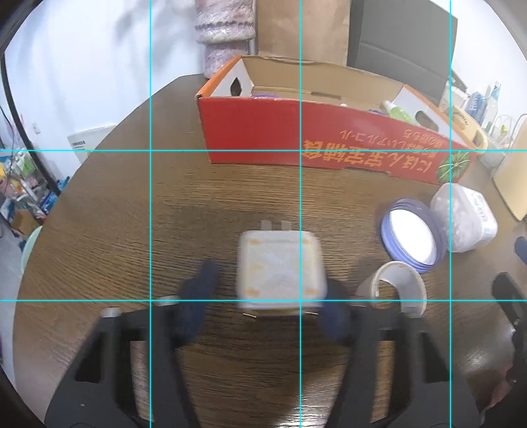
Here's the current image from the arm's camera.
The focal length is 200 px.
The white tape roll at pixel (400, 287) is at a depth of 11 centimeters.
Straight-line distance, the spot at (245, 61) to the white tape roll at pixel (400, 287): 38 centimeters.
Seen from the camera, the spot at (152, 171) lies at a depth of 19 centimeters.
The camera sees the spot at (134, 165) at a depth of 19 centimeters.
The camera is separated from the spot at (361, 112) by 13 centimeters.
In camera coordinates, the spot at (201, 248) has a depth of 14 centimeters.
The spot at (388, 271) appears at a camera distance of 11 centimeters.
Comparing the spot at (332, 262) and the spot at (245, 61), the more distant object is the spot at (245, 61).
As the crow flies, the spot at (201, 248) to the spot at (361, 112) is 16 centimeters.
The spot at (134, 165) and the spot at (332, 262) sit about 22 centimeters from each other.
